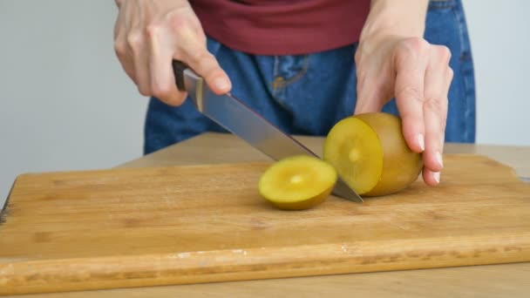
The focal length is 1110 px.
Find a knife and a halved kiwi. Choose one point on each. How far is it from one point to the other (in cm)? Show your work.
Knife: pixel (246, 123), depth ≈ 76.5 cm
Halved kiwi: pixel (372, 154), depth ≈ 70.4 cm
Offset across the image ≈ 8.4 cm
Depth offset = 76.5 - 70.4 = 6.1 cm
Straight-line distance = sqrt(offset across the image^2 + depth offset^2) = sqrt(8.4^2 + 6.1^2) = 10.4 cm
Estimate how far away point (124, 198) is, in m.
0.71
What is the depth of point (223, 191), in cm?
72.6
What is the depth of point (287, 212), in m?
0.68
